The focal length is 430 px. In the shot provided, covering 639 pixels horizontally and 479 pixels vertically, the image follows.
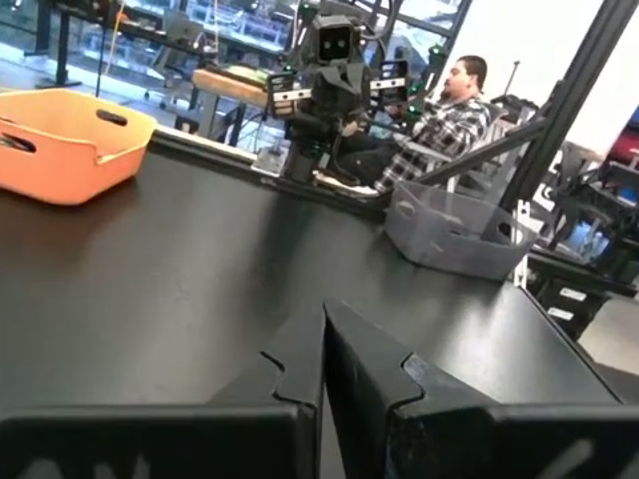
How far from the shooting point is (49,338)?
0.28 meters

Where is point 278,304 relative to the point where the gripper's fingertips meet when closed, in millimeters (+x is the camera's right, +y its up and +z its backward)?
(-40, -42, -303)

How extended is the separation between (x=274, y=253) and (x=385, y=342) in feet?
1.41

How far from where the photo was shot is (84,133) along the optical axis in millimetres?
580

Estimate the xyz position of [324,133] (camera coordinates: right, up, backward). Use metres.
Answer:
(0.006, 0.170, -0.700)

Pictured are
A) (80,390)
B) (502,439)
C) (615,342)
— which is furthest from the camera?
(615,342)

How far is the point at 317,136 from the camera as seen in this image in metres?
0.71

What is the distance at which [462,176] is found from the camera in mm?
771

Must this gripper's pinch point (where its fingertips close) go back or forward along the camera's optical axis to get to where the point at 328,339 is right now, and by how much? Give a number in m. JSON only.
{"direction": "back", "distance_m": 0.023}

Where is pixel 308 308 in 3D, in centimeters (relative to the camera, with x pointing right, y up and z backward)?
(-1.2, -6.7, -42.3)

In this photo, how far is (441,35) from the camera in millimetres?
4467

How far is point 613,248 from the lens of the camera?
0.82 meters

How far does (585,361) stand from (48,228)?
1.968ft

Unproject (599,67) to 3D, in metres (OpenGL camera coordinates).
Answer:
(0.409, 0.253, -0.669)

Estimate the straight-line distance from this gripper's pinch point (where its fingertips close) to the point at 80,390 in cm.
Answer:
21.6

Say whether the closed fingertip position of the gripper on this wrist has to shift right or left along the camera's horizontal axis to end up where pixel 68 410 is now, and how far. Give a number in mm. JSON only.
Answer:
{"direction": "left", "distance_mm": 21}

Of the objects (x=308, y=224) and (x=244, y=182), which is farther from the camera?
(x=244, y=182)

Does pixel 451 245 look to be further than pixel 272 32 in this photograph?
No

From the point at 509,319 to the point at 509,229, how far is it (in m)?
0.21

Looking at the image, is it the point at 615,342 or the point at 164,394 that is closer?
the point at 164,394

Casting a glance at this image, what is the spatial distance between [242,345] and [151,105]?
4061 mm

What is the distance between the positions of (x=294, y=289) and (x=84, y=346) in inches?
8.41

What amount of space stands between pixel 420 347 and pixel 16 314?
34.5cm

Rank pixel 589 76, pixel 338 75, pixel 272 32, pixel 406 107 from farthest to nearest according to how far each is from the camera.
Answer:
pixel 272 32 > pixel 589 76 > pixel 406 107 > pixel 338 75

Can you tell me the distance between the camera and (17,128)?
1.275 feet

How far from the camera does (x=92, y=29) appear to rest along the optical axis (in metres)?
4.17

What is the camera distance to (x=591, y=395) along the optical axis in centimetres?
45.3
